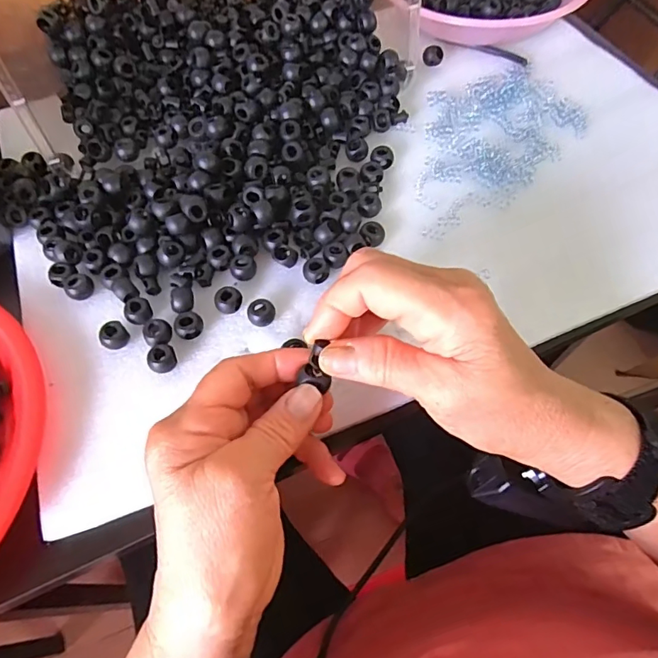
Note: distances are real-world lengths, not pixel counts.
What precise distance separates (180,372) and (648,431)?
0.252 meters

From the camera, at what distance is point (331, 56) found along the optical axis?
1.331ft

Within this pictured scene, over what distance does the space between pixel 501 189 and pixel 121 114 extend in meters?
0.304

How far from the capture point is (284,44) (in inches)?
15.63

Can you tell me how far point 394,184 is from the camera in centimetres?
36.5

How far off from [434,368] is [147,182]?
0.865ft

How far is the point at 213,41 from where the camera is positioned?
389 millimetres

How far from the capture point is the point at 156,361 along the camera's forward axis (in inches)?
11.41

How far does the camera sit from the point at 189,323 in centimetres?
29.9

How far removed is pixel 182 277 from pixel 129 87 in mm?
186

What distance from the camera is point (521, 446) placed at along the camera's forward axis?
0.215 meters

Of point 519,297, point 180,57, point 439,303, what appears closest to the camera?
point 439,303

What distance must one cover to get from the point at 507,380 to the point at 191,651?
6.62 inches

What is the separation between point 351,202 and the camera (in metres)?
0.345

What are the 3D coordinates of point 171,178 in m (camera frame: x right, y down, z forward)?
(-0.120, -0.115, 0.364)

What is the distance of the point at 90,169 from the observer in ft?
1.198

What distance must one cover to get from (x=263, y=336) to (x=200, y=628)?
16.6 centimetres

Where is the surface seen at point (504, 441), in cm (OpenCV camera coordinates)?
(7.8, 5.0, 21.3)

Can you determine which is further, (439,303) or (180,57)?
(180,57)

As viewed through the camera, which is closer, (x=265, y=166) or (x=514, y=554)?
(x=265, y=166)

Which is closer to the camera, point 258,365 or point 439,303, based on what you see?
point 439,303

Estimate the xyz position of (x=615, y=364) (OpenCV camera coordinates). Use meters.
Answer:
(0.675, 0.084, 1.128)

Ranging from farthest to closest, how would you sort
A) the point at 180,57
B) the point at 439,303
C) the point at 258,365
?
1. the point at 180,57
2. the point at 258,365
3. the point at 439,303
